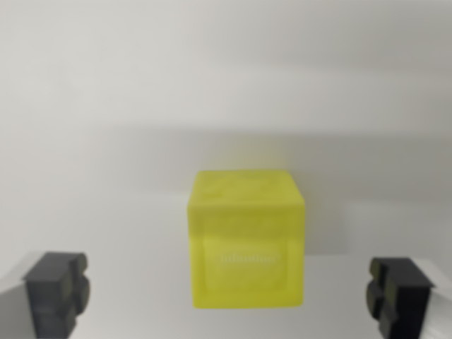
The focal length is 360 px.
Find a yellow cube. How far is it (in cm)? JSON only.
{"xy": [247, 213], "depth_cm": 16.2}
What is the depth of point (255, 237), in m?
0.166
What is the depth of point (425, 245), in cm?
21.6
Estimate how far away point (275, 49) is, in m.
0.188
